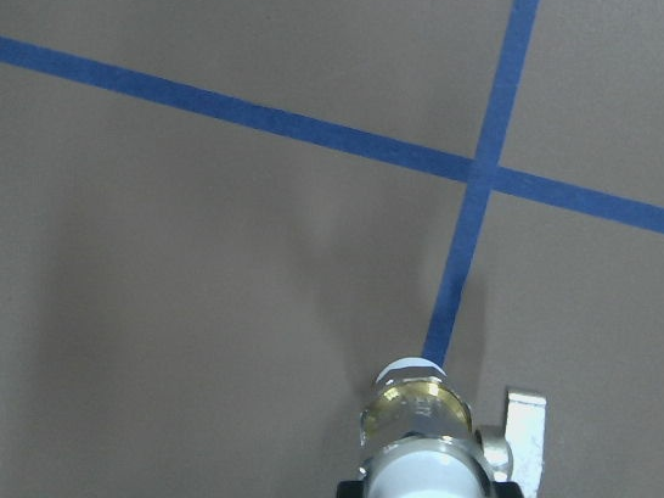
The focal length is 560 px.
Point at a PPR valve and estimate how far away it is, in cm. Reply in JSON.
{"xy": [422, 449], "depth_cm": 15.3}
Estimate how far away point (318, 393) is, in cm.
23.8
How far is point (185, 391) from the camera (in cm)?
23.9
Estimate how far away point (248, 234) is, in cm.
23.3
